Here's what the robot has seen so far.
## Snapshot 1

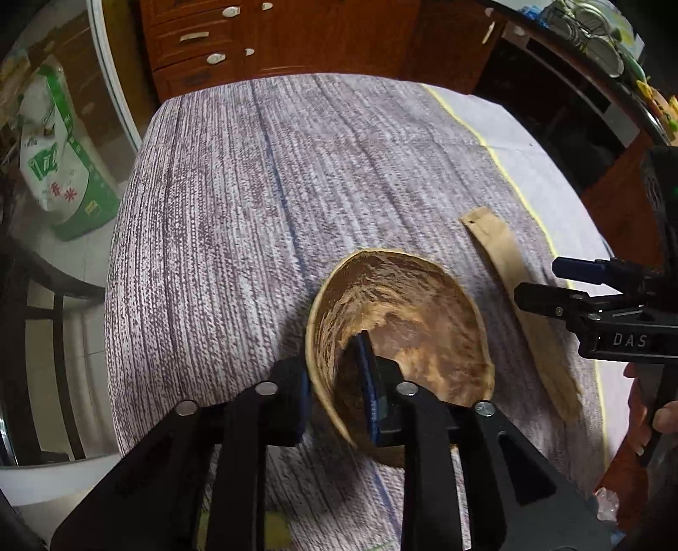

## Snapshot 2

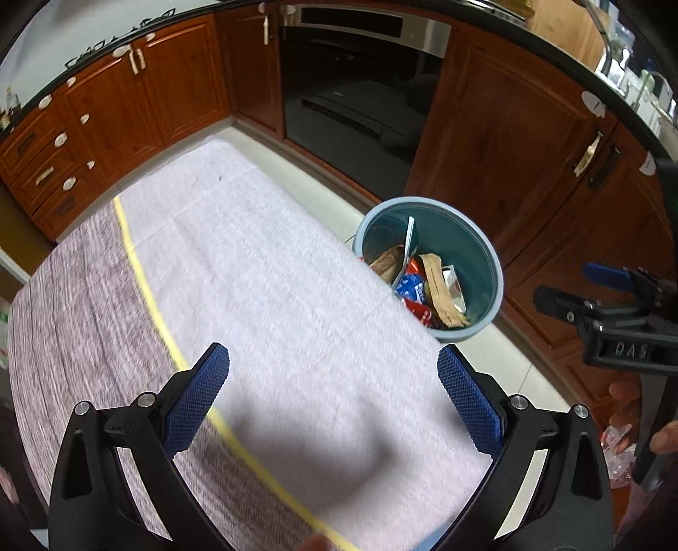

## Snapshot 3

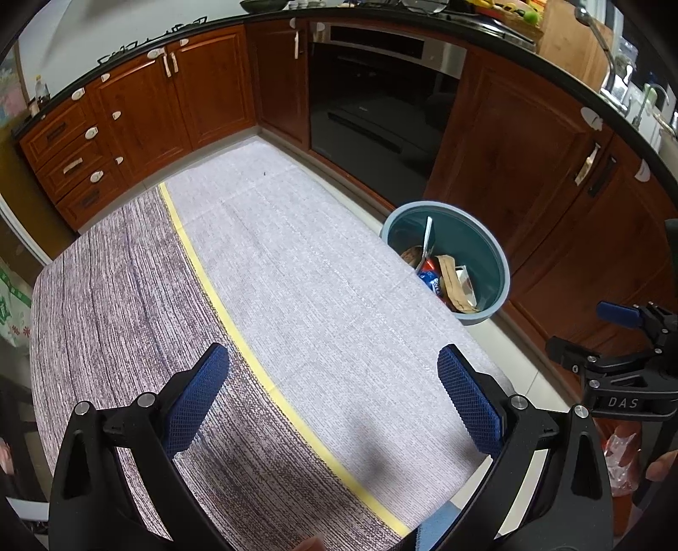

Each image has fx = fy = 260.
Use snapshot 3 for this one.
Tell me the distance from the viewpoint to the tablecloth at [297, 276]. Roughly 286 mm.
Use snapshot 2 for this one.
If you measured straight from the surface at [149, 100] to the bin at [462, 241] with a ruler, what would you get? Roughly 1362 mm.
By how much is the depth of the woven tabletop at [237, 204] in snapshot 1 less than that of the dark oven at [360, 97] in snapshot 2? 436 mm.
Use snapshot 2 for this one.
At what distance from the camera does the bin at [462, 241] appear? Roughly 407 mm.
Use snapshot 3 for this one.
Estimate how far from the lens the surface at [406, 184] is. Roughly 784 mm.
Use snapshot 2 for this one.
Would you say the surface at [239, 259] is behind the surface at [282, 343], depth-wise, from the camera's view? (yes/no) Yes.
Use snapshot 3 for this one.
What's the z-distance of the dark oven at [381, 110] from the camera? Roughly 669 mm.
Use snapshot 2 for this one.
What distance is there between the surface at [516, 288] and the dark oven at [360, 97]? Roughly 686 mm.
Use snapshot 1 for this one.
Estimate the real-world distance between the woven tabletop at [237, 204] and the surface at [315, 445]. Roughly 154 mm.
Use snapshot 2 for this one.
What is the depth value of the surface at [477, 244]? Roughly 379 mm.
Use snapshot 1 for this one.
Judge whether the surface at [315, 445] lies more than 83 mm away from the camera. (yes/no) Yes.
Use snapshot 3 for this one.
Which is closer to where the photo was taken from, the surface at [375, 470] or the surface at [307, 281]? The surface at [375, 470].
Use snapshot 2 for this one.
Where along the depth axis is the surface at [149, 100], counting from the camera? Roughly 778 mm.
